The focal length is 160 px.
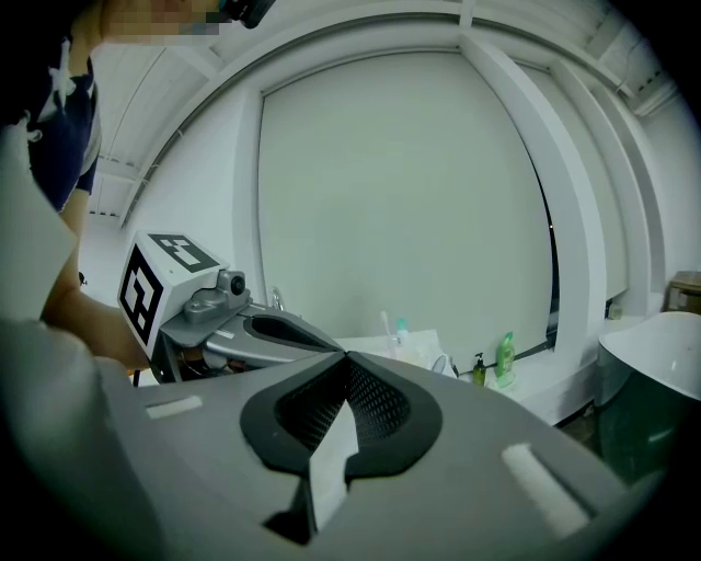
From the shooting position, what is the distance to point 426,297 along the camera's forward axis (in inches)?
26.61

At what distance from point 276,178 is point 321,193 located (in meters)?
0.311

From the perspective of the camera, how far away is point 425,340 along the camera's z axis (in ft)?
1.534

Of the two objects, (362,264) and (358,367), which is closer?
(358,367)

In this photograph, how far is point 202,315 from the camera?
97 mm

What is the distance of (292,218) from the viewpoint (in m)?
0.784

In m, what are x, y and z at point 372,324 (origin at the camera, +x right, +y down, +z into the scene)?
(0.108, 0.218, 0.724)

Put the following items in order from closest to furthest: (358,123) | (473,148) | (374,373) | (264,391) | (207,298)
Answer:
(264,391)
(374,373)
(207,298)
(473,148)
(358,123)

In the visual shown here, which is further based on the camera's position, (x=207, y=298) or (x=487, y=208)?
(x=487, y=208)

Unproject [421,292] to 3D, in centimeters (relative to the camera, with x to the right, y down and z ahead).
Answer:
(31.1, 6.7, 67.9)

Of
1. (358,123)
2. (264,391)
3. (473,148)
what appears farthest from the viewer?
(358,123)

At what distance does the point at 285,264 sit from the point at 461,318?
87.6 cm

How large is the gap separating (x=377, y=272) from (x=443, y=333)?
41.2cm

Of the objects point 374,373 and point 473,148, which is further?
point 473,148

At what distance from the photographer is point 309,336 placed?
0.139 meters

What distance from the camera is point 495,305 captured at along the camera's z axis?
0.618 m

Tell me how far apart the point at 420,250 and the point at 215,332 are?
0.714 m

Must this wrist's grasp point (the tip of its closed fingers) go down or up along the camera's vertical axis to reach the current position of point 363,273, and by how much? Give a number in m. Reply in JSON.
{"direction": "up", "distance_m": 0.066}

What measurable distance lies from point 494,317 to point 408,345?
56.4cm

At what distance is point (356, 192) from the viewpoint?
0.711 metres

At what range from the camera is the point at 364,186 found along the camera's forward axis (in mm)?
703

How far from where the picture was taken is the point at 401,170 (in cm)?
66.2

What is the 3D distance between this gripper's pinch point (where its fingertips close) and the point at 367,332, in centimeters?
66.2

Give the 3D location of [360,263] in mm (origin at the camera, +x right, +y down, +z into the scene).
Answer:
(52, -57, 722)

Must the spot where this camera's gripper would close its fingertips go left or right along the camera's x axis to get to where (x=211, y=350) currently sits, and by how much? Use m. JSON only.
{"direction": "left", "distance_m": 0.085}

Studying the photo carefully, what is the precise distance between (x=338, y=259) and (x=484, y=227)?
681mm

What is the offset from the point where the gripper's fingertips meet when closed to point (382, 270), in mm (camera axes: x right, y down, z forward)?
(153, -80, 599)
